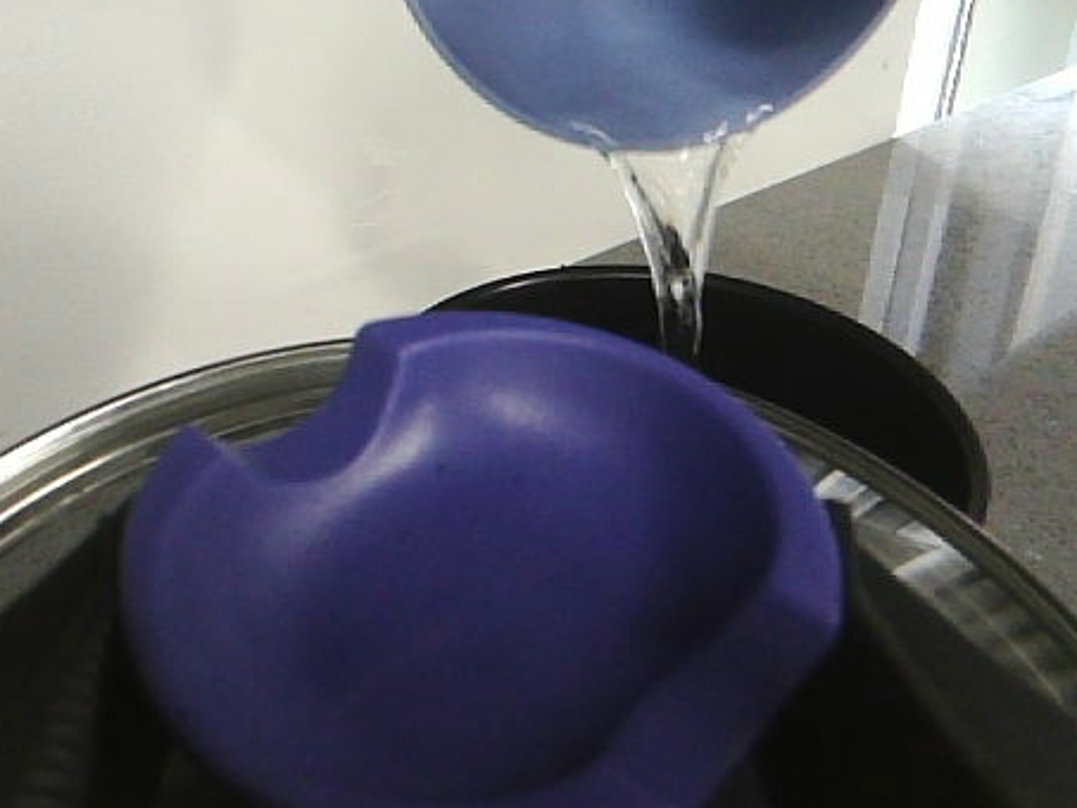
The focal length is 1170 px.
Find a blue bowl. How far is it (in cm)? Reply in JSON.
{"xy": [495, 609], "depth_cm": 10.6}
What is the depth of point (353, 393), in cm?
11.6
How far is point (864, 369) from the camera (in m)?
0.35
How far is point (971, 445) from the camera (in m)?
0.30
